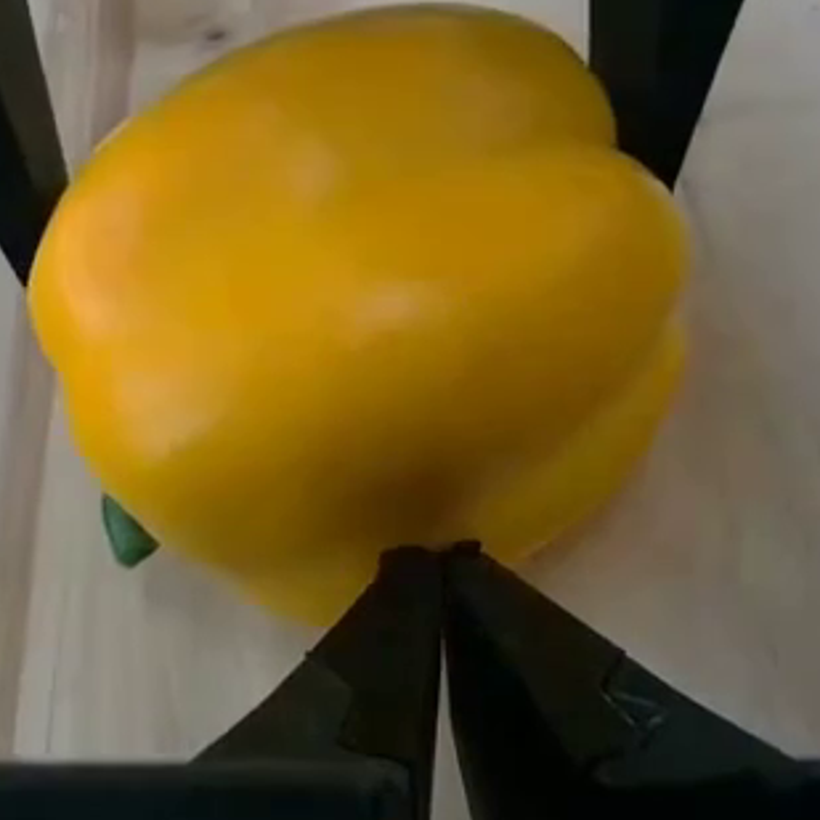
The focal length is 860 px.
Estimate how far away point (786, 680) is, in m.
0.123
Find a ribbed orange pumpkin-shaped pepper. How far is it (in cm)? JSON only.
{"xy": [359, 274], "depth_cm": 8.6}
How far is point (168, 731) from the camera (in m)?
0.136
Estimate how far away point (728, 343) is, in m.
0.151
